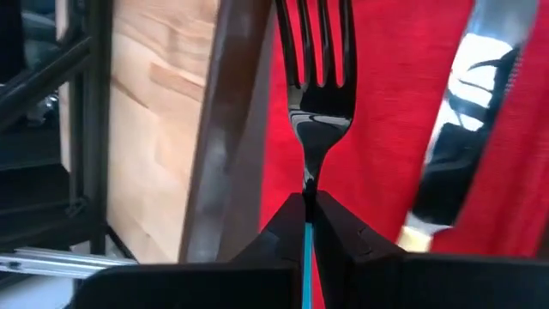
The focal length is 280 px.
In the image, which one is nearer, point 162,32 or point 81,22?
point 162,32

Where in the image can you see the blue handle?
(306, 232)

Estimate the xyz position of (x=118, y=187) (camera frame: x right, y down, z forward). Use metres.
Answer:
(-0.193, 0.039, 0.332)

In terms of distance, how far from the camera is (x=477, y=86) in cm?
8.8

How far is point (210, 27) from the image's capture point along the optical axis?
18.9cm

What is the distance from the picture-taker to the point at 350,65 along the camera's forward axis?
0.097 meters

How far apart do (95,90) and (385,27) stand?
0.313m

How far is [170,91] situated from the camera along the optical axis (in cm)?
23.1

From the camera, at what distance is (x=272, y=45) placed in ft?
0.507

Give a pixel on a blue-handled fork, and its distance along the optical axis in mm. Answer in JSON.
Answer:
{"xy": [322, 101], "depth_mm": 100}

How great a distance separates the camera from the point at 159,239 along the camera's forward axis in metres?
0.281

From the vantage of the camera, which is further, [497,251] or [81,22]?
[81,22]

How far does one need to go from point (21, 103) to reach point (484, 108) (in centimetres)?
34.4

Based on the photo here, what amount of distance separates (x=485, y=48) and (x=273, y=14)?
105mm

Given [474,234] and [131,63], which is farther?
[131,63]

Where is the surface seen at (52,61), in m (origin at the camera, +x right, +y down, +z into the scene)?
(-0.216, -0.089, 0.261)

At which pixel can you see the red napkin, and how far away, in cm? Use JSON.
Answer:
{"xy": [387, 112], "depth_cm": 11.1}

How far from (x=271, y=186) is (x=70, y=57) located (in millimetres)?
254

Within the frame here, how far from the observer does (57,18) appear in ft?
1.268

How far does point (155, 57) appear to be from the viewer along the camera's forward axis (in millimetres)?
240

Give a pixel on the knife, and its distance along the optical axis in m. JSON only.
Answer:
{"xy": [464, 129], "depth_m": 0.093}
